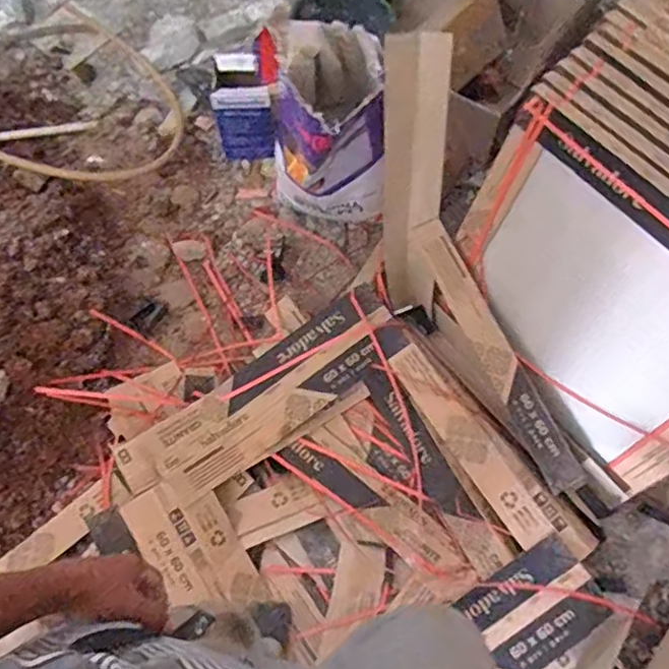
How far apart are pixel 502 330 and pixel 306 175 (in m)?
0.53

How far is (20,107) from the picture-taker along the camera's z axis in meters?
1.78

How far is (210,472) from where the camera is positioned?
4.101 feet

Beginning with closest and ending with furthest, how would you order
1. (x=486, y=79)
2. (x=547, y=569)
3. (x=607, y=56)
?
(x=607, y=56), (x=547, y=569), (x=486, y=79)

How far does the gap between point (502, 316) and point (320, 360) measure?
1.272 feet

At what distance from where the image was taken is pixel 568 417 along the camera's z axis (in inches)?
47.87

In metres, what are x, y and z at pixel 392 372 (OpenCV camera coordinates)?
(0.125, 0.081, 1.314)

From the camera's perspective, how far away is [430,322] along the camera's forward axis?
52.29 inches

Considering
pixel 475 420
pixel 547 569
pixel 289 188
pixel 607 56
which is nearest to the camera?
pixel 607 56

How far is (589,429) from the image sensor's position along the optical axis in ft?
3.95

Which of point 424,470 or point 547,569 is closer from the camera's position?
point 547,569

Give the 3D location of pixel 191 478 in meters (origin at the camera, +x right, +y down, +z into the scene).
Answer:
(-0.286, 0.288, 1.231)

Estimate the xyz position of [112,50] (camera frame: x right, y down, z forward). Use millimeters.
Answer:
(-710, -909, 1967)

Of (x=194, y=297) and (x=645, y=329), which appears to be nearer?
(x=645, y=329)

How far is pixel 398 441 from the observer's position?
4.291 feet

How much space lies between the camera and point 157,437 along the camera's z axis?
122.4 cm

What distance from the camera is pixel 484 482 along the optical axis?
1232 millimetres

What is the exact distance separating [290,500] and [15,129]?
1.29 m

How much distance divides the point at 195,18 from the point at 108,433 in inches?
55.95

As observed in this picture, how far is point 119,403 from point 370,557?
2.101ft

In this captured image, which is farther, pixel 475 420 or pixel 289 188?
pixel 289 188

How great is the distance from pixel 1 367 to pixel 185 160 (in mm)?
738

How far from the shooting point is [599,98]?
0.99 m
